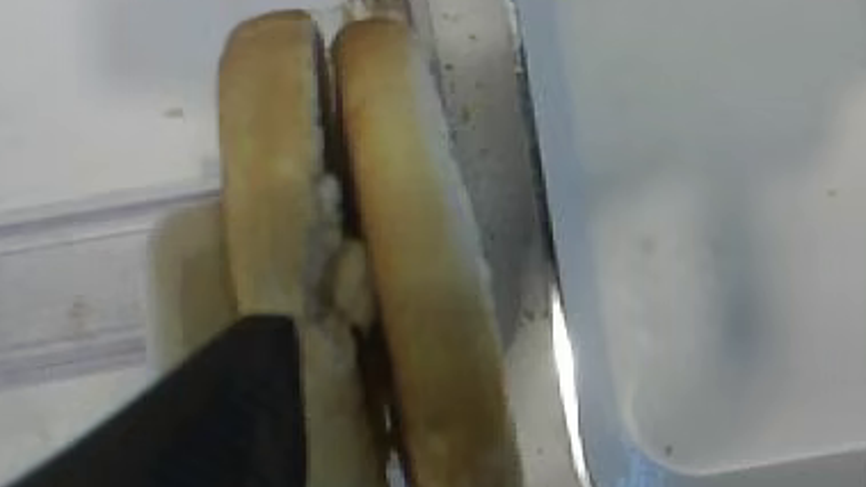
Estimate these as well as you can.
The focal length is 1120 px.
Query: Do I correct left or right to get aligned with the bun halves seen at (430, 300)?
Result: Left
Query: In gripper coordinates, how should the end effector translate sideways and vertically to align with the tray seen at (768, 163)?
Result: 40 mm right, 25 mm down
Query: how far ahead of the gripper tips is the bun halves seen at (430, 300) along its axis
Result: About 30 mm
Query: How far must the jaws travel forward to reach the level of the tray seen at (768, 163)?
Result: About 122 mm
